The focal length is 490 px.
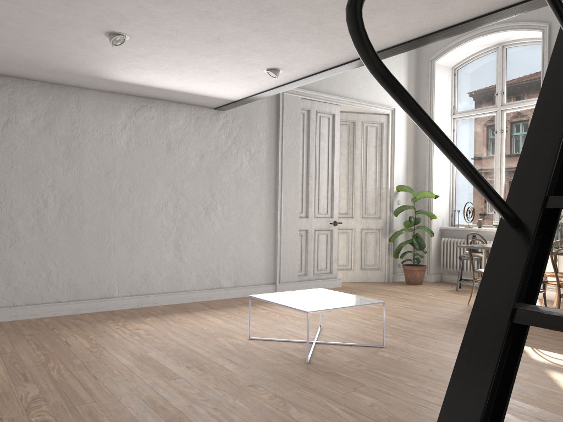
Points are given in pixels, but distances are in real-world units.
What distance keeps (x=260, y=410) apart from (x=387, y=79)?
2.46 meters

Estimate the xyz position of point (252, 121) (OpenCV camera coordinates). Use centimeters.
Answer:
(-39, -127, 660)

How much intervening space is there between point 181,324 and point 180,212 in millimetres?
1606

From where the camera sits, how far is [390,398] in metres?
3.03

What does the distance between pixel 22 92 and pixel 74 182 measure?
103 centimetres

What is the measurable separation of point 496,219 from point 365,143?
7.98 ft

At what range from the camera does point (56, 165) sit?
5182 millimetres

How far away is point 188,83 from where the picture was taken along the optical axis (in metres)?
5.06

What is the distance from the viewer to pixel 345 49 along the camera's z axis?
3.92 meters

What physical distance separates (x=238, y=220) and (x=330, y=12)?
3678 mm

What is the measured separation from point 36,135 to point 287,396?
383 centimetres

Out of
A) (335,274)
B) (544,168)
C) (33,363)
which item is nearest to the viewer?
(544,168)

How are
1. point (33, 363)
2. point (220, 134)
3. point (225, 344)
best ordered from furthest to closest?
point (220, 134) → point (225, 344) → point (33, 363)

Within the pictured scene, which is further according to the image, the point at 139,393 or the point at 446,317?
the point at 446,317

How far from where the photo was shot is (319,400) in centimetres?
297

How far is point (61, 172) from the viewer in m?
5.21

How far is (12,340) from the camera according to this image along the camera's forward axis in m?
4.20

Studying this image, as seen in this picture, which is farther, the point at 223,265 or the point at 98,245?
the point at 223,265

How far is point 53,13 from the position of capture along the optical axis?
3294 millimetres

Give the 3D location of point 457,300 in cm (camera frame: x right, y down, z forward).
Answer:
(236, 115, 652)

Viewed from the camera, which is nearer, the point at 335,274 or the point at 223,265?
the point at 223,265

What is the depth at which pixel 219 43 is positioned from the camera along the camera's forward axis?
150 inches

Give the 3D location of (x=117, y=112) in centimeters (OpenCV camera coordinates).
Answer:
(-187, -117, 554)
